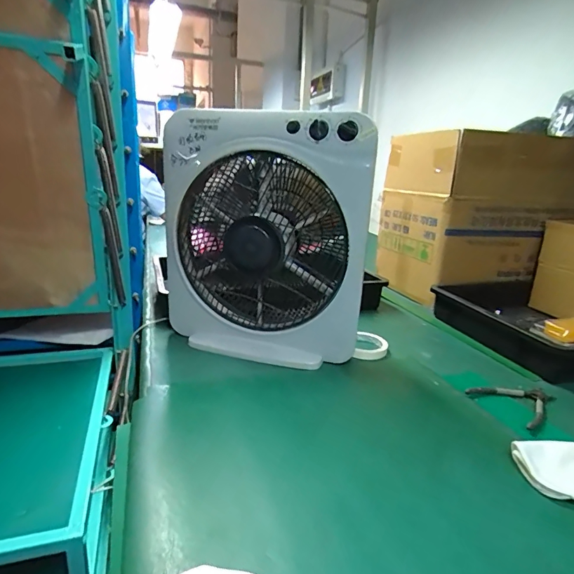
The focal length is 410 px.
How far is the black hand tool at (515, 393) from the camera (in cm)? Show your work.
Edges: (469, 388), (540, 427)
True size across the line of sight ≈ 12.9 cm
Size in the image = sqrt((540 - 469)^2 + (427 - 388)^2) = 81 px
Depth = focal length * true size / size in the image = 410 * 12.9 / 81 = 65.3 cm
